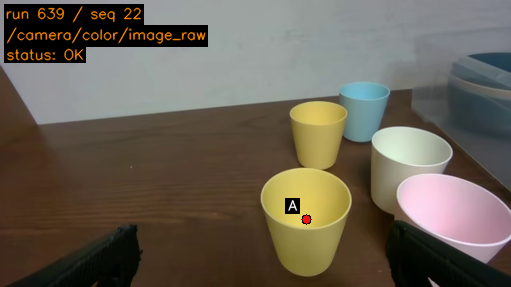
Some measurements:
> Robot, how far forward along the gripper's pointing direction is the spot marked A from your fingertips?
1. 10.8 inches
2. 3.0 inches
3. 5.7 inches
3. 5.7 inches
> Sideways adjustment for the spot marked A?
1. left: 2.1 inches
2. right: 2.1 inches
2. right: 2.1 inches
